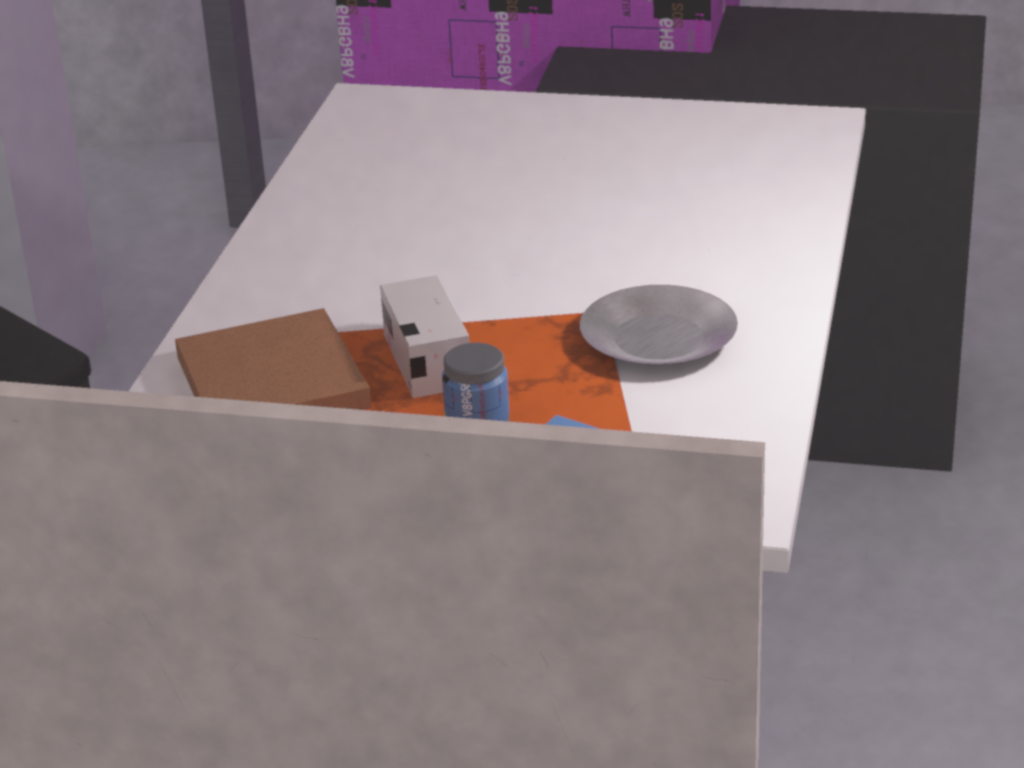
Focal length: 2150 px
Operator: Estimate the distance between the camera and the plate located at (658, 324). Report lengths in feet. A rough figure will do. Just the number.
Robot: 8
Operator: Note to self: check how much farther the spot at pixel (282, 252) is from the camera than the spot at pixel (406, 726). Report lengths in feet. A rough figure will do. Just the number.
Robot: 3
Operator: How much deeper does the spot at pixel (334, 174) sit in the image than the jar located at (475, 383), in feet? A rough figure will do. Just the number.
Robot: 2
